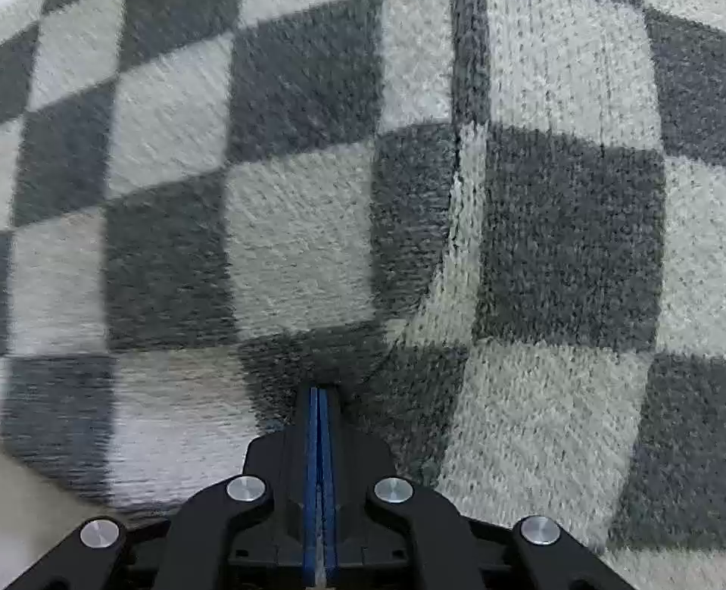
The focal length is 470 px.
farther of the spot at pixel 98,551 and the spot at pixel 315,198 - the spot at pixel 315,198
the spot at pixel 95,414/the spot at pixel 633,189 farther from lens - the spot at pixel 95,414
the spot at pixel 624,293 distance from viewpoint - 11.1 cm
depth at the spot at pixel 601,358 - 11.1 cm
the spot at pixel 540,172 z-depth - 11.7 cm
